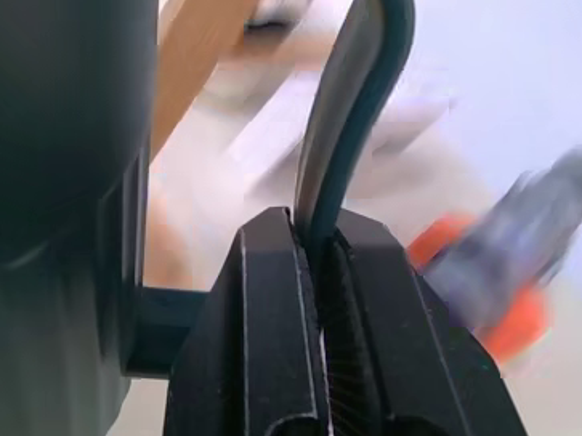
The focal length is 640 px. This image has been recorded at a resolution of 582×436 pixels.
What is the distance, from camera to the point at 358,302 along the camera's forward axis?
0.070 m

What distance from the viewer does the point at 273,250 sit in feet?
0.255

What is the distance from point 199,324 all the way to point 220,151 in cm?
36.2

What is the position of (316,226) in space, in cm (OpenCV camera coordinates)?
(0.3, 0.1, 8.0)

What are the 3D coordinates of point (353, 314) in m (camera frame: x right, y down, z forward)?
(0.007, 0.010, 0.069)

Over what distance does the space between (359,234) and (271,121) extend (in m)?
0.310

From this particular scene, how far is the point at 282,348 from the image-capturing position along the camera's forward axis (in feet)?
0.211

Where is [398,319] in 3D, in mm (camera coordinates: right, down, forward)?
(11, 11, 69)

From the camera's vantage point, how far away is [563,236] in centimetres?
42.7

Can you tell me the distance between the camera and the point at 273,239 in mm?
80

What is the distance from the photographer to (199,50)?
19.3 centimetres

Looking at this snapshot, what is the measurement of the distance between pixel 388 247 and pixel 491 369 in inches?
0.74

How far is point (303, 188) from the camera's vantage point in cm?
8.4

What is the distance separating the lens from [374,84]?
6.8cm

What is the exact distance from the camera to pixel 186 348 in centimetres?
6.6

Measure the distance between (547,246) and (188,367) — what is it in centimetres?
38.6
